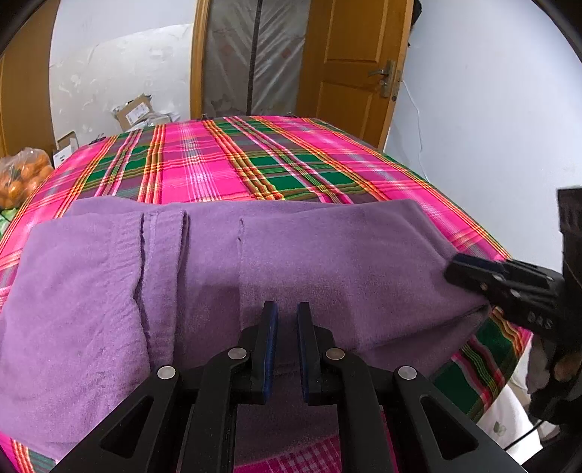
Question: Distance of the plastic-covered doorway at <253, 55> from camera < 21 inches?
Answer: no

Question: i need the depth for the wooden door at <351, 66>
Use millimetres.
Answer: Depth: 1010 millimetres.

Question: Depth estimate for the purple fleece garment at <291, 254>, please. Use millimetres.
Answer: 156 millimetres or so.

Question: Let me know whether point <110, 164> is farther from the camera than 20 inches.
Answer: no

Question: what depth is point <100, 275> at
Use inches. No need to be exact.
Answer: Looks like 4 inches.

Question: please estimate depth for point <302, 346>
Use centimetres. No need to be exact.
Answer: Roughly 8 centimetres.

